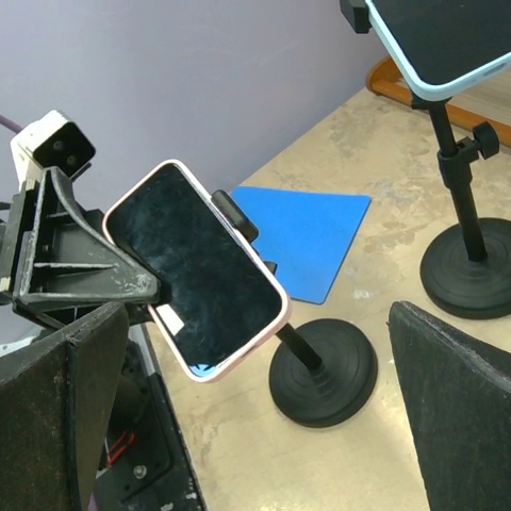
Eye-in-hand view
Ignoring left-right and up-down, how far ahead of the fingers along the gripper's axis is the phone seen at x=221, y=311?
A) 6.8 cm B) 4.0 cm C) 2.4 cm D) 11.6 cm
A)
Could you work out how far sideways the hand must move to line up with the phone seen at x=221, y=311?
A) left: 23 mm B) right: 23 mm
A)
